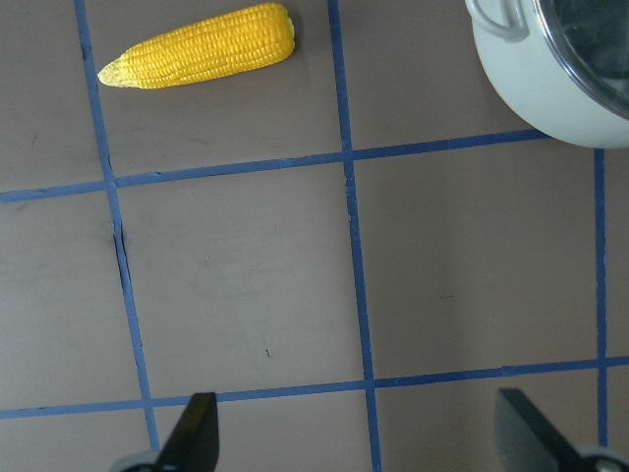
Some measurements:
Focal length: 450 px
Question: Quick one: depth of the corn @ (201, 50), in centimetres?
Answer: I'd say 39.4 cm.

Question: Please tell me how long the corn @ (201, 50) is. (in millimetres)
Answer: Looks like 186 mm.

